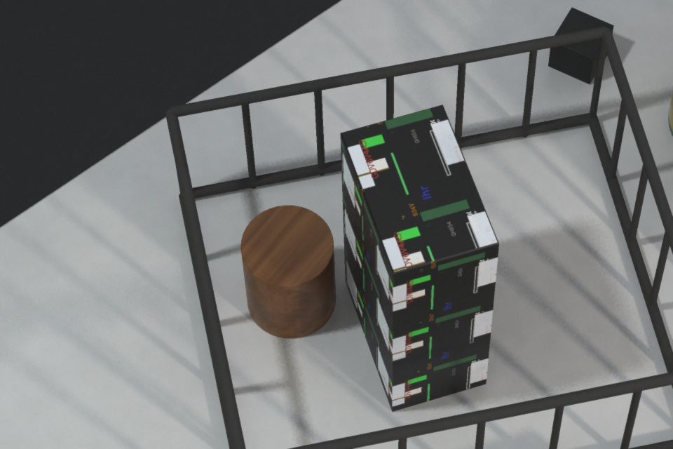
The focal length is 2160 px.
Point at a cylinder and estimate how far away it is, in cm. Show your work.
Location: (289, 271)
Endpoints: (244, 277), (334, 266)
Size in pixels = √((334 − 244)² + (277 − 266)²) = 91 px
True size ≈ 5.7 cm
Distance from the camera = focal length × true size / size in pixels = 2160 × 5.7 / 91 = 135.3 cm
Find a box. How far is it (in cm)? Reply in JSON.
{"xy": [418, 256], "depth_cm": 121.1}
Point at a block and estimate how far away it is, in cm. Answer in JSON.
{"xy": [578, 54], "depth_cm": 146.2}
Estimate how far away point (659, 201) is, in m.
1.311
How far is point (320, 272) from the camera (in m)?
1.334
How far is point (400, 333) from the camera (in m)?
1.273
